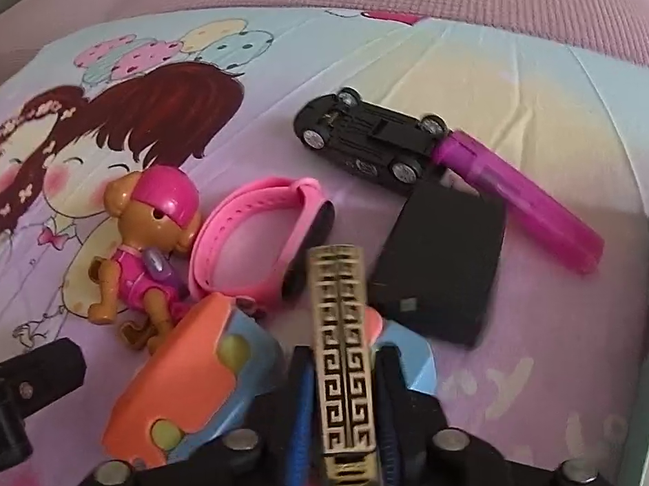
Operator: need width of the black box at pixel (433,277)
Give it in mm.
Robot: Probably around 38 mm.
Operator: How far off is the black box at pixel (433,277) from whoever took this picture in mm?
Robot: Maybe 134 mm.
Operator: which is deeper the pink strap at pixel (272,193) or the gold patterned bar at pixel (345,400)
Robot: The pink strap is deeper.
